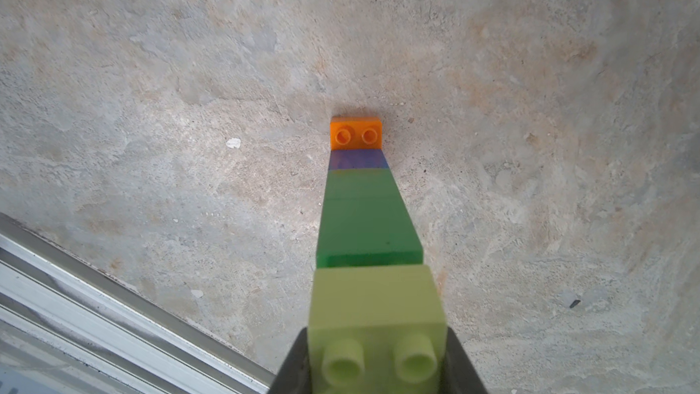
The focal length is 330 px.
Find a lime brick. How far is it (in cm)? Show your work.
Pixel: (377, 316)
Edge pixels: (308, 348), (444, 348)
Apparent size = 444 − 308 = 136 px
Actual size ≈ 3.0 cm
Depth = focal length × actual size ÷ apparent size = 330 × 3.0 ÷ 136 = 7.3 cm
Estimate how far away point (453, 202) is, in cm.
24.4
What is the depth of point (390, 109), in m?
0.223
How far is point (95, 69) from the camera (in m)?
0.202
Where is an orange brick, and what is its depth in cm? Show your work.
Pixel: (354, 132)
Edge pixels: (330, 133), (381, 133)
Apparent size = 381 − 330 = 51 px
Actual size ≈ 3.2 cm
Depth = focal length × actual size ÷ apparent size = 330 × 3.2 ÷ 51 = 20.7 cm
